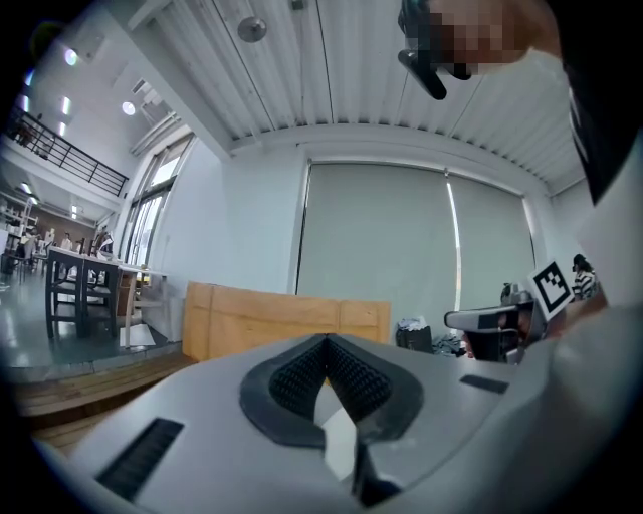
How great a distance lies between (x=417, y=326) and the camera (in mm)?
1187

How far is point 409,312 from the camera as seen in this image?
51.38 inches

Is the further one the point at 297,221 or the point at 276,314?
the point at 297,221

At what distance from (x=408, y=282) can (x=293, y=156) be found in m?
1.855

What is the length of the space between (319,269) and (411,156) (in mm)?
1699

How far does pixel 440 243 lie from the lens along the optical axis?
4.519 ft

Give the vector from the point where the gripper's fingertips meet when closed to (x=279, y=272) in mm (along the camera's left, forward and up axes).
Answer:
(399, 1193, -85)

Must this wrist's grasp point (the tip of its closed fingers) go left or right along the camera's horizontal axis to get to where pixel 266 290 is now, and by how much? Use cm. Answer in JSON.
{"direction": "left", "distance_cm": 51.9}

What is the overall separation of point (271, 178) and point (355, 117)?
118.3 centimetres

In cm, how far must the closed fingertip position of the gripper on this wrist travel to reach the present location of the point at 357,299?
135.3

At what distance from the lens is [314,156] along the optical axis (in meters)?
1.656

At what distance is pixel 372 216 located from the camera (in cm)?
150.2

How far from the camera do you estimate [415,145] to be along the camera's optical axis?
133.9 centimetres

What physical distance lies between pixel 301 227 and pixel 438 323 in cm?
173.9

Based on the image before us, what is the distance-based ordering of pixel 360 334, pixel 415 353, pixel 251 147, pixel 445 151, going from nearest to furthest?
pixel 415 353, pixel 360 334, pixel 445 151, pixel 251 147

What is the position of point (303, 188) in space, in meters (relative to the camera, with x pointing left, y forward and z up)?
(0.220, 1.568, 0.757)

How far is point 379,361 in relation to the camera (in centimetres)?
6.6

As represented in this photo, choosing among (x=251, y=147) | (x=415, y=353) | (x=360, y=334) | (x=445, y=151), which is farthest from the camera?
(x=251, y=147)

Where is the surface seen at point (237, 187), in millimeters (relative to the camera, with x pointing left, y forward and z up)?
(1025, 1561, 831)

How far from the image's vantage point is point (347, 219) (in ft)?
5.002

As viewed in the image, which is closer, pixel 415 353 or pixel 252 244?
pixel 415 353

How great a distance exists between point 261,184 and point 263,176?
4.49 inches

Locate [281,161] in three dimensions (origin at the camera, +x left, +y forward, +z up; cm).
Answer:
(49.0, 155.3, 111.7)

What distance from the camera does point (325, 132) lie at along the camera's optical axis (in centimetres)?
143.9

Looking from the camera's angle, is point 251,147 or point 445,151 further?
point 251,147

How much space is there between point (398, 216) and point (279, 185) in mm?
1297

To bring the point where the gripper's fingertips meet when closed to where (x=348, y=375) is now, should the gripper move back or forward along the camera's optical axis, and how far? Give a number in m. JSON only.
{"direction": "back", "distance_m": 0.035}
